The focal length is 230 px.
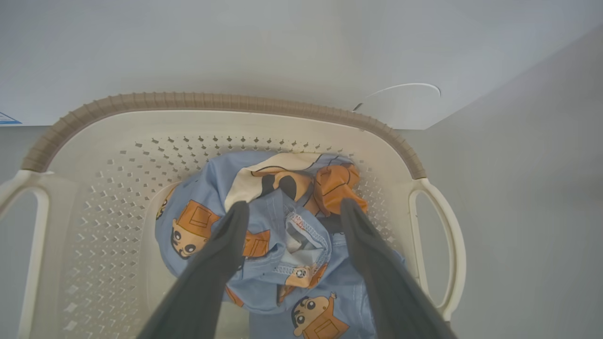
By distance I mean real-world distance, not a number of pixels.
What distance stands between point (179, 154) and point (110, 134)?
2.44 inches

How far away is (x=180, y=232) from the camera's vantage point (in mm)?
208

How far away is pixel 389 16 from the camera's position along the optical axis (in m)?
0.16

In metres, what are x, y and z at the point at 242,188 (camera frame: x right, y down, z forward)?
(-0.055, 0.022, 0.218)

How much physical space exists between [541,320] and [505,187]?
22.2 centimetres

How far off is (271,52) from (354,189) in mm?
168

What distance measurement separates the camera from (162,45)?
155mm

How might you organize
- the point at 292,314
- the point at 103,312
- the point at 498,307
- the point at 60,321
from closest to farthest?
1. the point at 60,321
2. the point at 103,312
3. the point at 292,314
4. the point at 498,307

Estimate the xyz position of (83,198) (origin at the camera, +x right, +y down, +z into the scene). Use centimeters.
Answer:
(-16.4, 2.5, 16.9)

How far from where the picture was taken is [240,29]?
0.15 metres

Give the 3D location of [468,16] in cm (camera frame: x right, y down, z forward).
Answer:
(12.5, -11.1, 16.3)

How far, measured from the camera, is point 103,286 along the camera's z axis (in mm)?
181

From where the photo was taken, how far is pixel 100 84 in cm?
18.0

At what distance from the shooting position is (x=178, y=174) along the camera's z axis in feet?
0.82

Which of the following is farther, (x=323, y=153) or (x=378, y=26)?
(x=323, y=153)

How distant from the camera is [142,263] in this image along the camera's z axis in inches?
9.06

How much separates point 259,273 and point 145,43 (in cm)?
19.6

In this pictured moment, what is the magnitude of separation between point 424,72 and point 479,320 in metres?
0.36

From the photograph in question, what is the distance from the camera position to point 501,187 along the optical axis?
0.40 meters

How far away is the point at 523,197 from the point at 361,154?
0.39 meters

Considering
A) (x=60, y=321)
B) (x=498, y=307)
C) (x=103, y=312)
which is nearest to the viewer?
(x=60, y=321)

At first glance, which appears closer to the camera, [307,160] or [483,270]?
[307,160]

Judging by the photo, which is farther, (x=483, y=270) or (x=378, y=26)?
(x=483, y=270)
